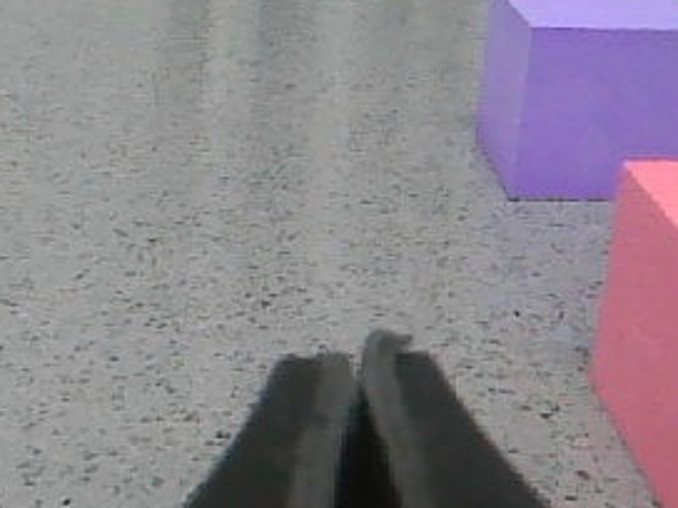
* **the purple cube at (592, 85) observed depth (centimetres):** 38.6
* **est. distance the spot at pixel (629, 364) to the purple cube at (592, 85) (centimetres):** 13.4
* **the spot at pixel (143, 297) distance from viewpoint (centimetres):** 33.2
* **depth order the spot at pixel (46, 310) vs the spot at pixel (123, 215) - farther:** spot at pixel (123, 215)
